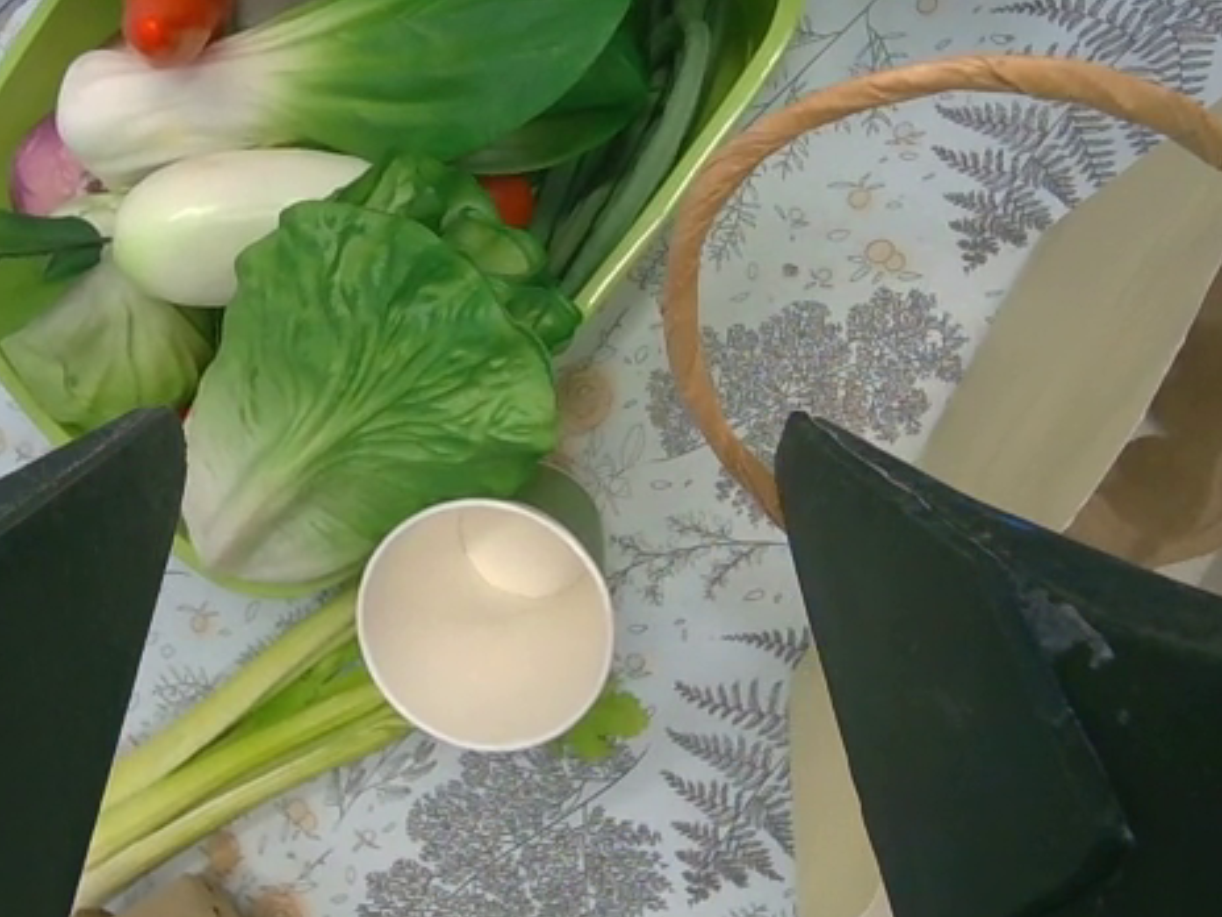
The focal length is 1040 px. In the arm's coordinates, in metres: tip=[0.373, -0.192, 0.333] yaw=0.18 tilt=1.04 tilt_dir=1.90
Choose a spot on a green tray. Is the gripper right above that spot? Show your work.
Green tray: at (75, 19)
Where the gripper would land: (662, 457)
Gap right in the picture ≈ -0.253 m
Gap up in the picture ≈ 0.194 m
Picture right, in the arm's axes = (cos(yaw), sin(yaw)) = (cos(0.18), sin(0.18)) = (0.984, 0.179)
Picture up, in the arm's axes = (-sin(yaw), cos(yaw)) = (-0.179, 0.984)
Move = gap right × picture right + gap up × picture up = -0.253 × (0.984, 0.179) + 0.194 × (-0.179, 0.984) = (-0.284, 0.146) m
Goal = tip + move = (0.373, -0.192) + (-0.284, 0.146) = (0.089, -0.046) m
Distance to move = √((-0.284)² + 0.146²) = 0.319 m
Lined up (within 0.02 m)? 0.319 ≥ 0.02, so no
